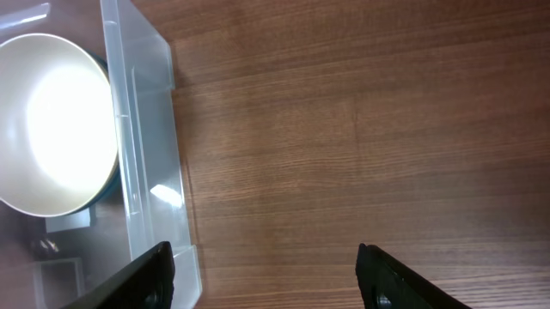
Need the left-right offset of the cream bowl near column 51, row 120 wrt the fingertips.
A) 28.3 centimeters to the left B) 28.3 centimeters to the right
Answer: A) 28.3 centimeters to the left
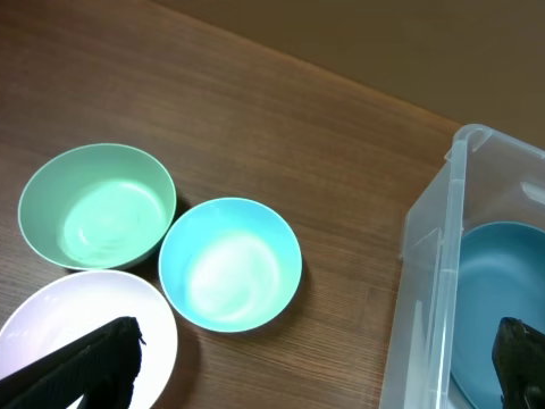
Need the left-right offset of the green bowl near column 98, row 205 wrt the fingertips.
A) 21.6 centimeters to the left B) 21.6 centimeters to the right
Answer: A) 21.6 centimeters to the left
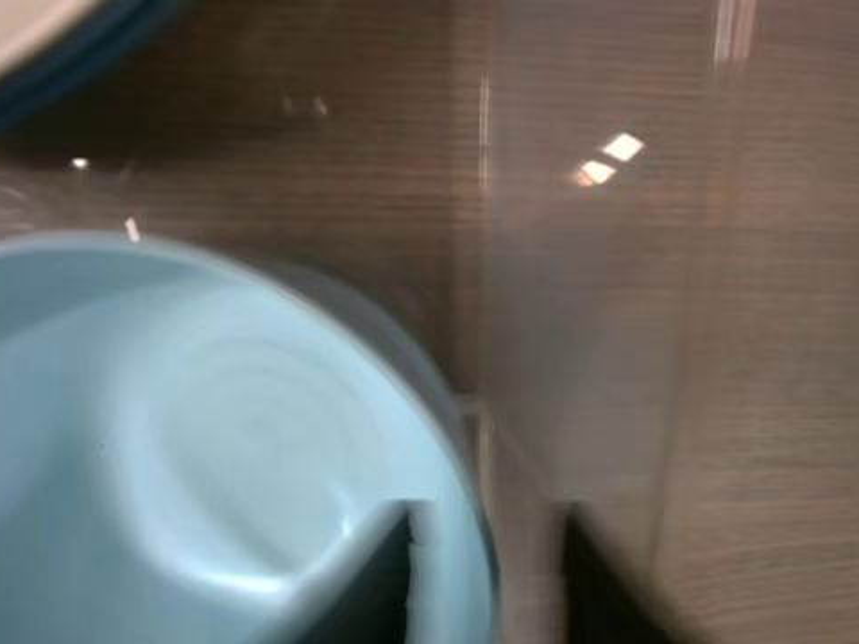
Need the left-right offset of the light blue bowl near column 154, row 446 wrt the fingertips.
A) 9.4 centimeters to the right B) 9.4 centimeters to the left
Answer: B) 9.4 centimeters to the left
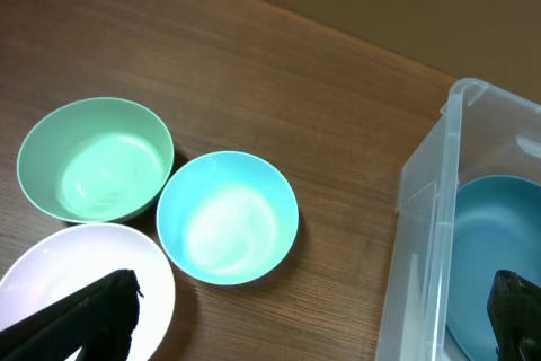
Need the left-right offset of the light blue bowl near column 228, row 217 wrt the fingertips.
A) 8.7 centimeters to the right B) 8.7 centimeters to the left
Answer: B) 8.7 centimeters to the left
